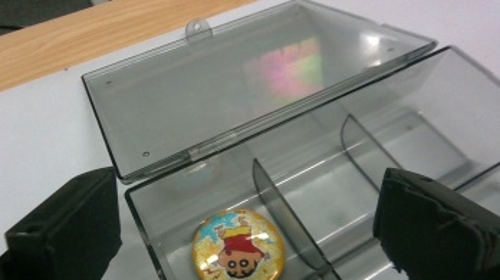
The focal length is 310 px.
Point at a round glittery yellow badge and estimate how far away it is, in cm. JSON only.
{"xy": [237, 246], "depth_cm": 15.0}
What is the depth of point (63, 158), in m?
0.19
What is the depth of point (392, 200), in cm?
8.7
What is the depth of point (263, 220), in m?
0.16
